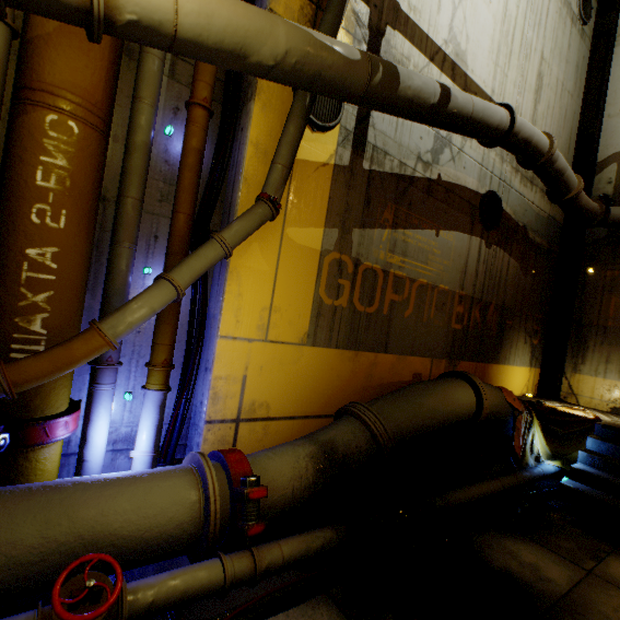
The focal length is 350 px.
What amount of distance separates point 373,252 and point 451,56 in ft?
13.2

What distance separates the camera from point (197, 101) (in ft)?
13.1

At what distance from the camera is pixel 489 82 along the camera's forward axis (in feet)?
23.6

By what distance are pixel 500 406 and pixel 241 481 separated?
491 cm

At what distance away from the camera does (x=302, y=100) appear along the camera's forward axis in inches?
168

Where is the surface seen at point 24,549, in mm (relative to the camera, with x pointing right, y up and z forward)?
(-1893, -1597, 2313)

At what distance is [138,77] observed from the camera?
3736 millimetres

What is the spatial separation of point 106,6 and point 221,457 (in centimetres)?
372

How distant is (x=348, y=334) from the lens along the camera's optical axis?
18.0 ft

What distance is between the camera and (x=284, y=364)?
4856 mm

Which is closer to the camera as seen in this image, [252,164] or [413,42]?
[252,164]

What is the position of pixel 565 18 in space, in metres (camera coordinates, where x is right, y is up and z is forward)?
(6.43, 7.30, 8.89)

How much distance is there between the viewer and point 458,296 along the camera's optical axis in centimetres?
713

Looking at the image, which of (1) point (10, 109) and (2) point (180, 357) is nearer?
(1) point (10, 109)

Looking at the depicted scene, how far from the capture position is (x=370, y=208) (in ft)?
18.3

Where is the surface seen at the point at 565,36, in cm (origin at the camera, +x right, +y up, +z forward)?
(650, 691, 897)

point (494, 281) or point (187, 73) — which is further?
point (494, 281)

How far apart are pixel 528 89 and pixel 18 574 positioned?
11.3 meters

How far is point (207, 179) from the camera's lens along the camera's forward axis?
14.9 ft

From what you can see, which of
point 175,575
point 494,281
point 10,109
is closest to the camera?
point 175,575

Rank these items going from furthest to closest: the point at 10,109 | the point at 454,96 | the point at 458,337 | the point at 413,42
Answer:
1. the point at 458,337
2. the point at 413,42
3. the point at 454,96
4. the point at 10,109

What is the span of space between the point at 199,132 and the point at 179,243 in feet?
4.18

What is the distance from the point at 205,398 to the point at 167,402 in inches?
21.0
